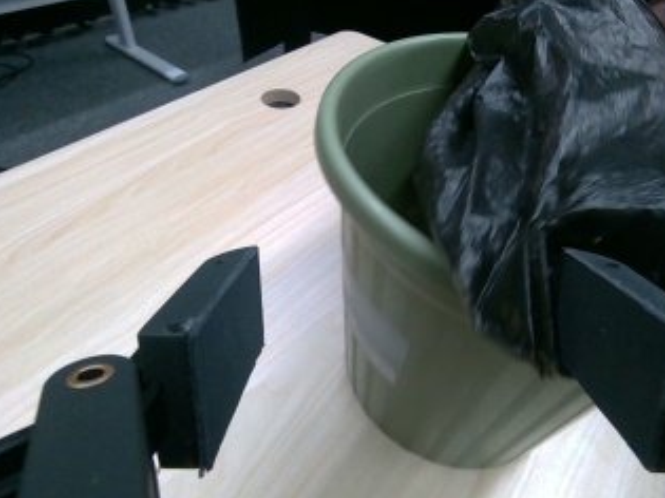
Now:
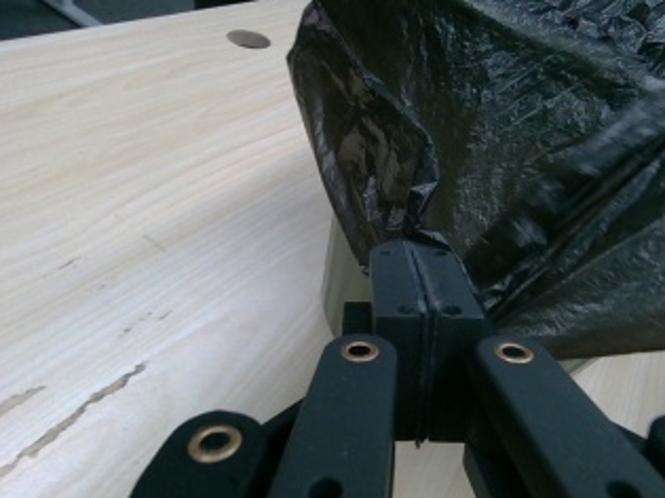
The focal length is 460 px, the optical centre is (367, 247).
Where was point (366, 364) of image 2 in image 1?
on the gripper
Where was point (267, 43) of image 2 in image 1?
[297, 99]
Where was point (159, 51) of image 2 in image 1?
[204, 126]
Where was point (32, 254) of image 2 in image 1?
[115, 338]
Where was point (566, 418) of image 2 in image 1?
on the gripper
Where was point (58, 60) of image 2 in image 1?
[123, 150]
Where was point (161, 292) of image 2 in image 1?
hidden
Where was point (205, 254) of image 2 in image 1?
hidden
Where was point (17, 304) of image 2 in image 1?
hidden
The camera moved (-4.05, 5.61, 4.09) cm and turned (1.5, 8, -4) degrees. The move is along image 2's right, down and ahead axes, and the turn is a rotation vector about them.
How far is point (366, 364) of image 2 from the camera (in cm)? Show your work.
In image 1: it moves with the camera, so can't triangulate
Depth by eye: about 6.9 cm
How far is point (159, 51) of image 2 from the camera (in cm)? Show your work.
In image 1: (204, 126)
Lens distortion: small
Corrected for the turn = (204, 126) rotated by (-1.5, -8, 4) degrees = (138, 118)
Shift in y = 118 - 51 = 67 px
Pixels from centre = 118 - 247 = -129 px
Depth = (focal length * move down - pixels from centre * move ahead) / shift = (460 * 5.61 - (-129) * 4.09) / 67 = (2580.6 - (-527.61)) / 67 = 3108.21 / 67 = 46.4 cm
